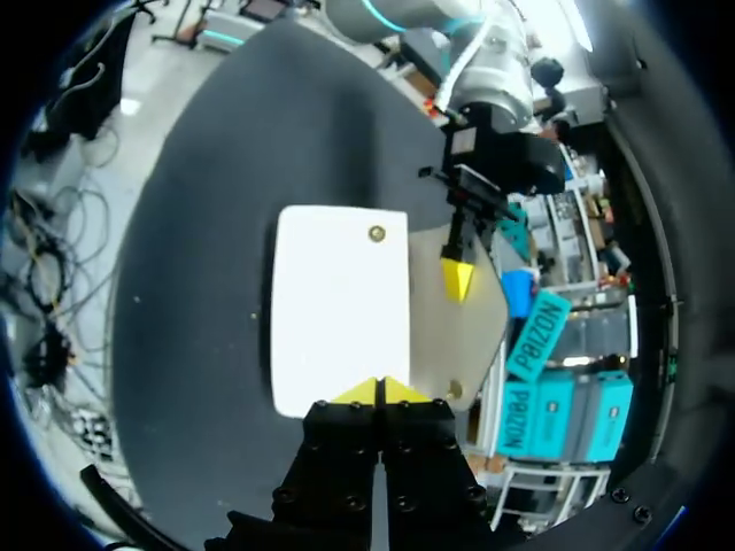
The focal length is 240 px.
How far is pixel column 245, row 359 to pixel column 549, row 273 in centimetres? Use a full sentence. The direct distance between pixel column 245, row 359 and pixel column 549, row 273 works out to 276.4 cm.
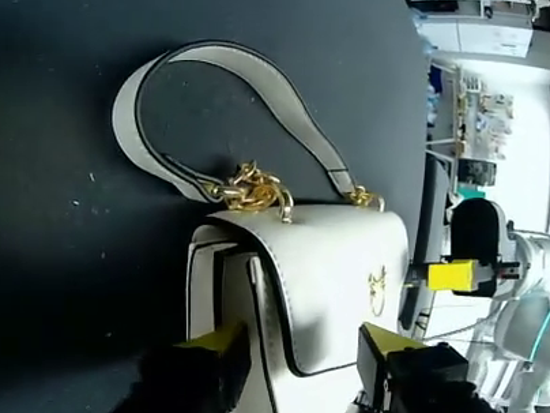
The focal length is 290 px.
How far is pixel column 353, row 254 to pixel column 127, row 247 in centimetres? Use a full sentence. The direct distance between pixel column 353, row 254 and pixel column 127, row 247 works out to 11.0 cm.
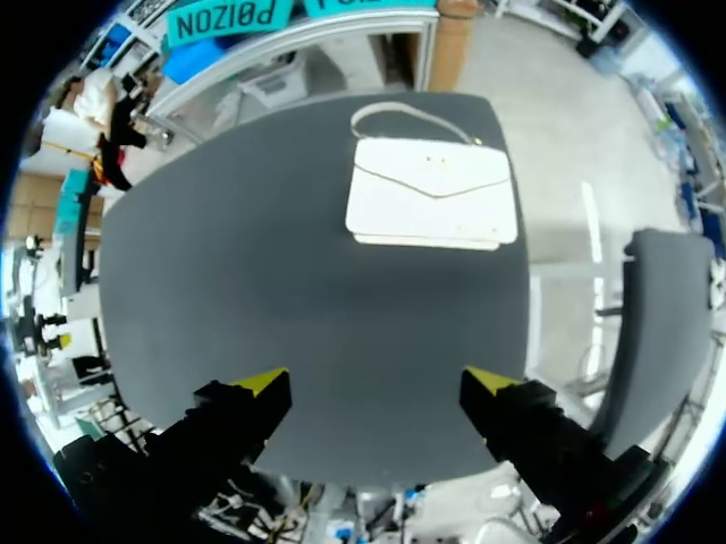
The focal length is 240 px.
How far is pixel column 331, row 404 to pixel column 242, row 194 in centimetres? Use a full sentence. The direct distance between pixel column 331, row 404 and pixel column 242, row 194 works out to 36.7 cm.
